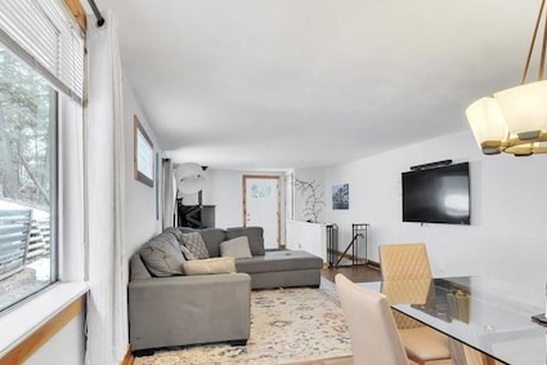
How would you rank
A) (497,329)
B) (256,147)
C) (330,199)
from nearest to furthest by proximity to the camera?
(497,329), (256,147), (330,199)

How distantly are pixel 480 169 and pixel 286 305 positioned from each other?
283 centimetres

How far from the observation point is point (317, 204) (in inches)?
359

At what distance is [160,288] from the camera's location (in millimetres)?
2890

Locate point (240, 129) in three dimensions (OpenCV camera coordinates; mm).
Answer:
(-390, -627, 4667)

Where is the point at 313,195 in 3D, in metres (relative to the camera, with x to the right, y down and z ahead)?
(1.02, 0.34, 9.12)

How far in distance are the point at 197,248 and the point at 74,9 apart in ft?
12.8

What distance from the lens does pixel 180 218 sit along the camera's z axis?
7.50 m

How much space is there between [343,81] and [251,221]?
23.7 ft

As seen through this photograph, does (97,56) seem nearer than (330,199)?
Yes

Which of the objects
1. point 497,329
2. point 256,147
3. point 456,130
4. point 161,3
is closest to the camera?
point 497,329

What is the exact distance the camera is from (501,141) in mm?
1504

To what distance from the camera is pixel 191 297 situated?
2928mm

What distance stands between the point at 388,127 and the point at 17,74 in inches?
148

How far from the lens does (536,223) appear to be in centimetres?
352

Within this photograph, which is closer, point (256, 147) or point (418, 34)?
point (418, 34)

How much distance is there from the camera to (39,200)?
165 cm

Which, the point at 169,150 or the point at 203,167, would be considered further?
the point at 203,167

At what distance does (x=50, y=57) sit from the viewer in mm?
1558

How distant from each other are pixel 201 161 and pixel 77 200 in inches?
244

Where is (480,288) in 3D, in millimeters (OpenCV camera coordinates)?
(1324, 673, 2205)

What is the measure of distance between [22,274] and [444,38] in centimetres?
233

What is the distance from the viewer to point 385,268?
2465 millimetres
